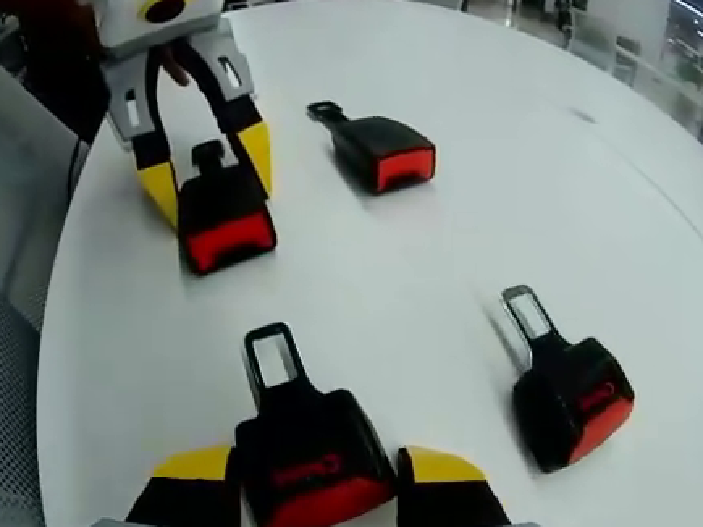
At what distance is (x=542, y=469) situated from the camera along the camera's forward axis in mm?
113

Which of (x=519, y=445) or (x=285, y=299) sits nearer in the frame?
(x=519, y=445)

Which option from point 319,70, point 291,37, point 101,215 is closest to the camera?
point 101,215

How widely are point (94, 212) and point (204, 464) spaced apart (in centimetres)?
25.9

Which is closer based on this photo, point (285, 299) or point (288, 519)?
point (288, 519)

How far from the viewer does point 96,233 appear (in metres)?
0.213

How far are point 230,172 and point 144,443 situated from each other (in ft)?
0.548

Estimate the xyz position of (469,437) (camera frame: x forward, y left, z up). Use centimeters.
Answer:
(12.6, -5.2, -7.1)

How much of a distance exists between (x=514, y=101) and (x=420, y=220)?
321 mm

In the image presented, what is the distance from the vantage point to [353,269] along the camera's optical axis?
0.187 meters

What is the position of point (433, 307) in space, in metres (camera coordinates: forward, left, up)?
(0.170, -0.042, -0.022)

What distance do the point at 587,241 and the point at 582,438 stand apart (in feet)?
0.531

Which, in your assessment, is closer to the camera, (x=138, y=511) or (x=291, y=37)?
(x=138, y=511)

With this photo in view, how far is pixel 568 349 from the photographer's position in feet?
0.418

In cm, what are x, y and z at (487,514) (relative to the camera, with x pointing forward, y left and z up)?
(6.1, -3.5, -5.8)

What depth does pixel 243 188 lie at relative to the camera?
7.58 inches

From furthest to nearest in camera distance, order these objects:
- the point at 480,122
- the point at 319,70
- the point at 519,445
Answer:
the point at 319,70, the point at 480,122, the point at 519,445

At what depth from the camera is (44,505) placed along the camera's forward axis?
83mm

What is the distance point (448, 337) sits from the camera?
15.9 centimetres

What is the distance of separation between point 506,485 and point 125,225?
28.7 cm

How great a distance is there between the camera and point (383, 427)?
129 millimetres

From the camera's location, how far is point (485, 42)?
2.098 ft

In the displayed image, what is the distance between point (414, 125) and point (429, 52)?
34.1 centimetres
